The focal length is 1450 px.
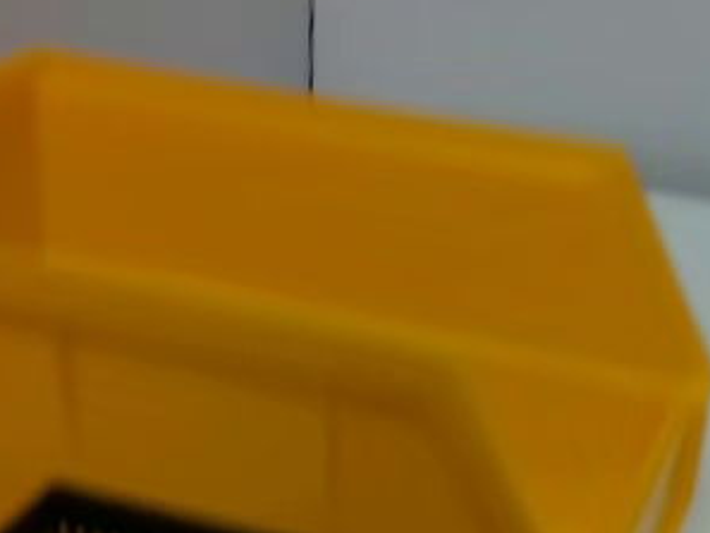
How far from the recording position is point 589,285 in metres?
0.397

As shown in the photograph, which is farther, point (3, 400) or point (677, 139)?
point (677, 139)

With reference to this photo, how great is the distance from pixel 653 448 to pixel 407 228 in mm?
96

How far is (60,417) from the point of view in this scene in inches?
12.60

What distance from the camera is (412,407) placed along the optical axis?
28.2 cm

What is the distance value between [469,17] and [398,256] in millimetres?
369

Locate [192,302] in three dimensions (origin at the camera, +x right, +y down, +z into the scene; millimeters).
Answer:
(-32, 7, 294)

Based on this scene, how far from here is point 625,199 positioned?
0.385 meters

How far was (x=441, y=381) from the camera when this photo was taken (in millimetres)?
276

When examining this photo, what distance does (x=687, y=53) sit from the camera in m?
0.725

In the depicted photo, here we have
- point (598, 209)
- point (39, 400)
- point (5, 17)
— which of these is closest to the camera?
point (39, 400)

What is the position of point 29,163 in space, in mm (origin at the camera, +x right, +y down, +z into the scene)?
(-95, -30, 444)

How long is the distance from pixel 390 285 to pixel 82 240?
0.099 m

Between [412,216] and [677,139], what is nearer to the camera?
[412,216]

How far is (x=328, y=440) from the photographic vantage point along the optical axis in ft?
0.965

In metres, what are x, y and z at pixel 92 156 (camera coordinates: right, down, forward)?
(-0.077, -0.032, 0.441)

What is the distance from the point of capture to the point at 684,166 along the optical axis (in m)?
0.742

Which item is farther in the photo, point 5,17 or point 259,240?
point 5,17

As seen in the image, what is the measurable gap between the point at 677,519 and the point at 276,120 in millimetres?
157

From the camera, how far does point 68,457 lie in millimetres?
325

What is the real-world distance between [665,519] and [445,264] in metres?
0.094

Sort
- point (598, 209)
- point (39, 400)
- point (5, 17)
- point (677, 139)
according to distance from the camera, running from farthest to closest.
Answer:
point (677, 139), point (5, 17), point (598, 209), point (39, 400)

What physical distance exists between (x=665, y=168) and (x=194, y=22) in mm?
249
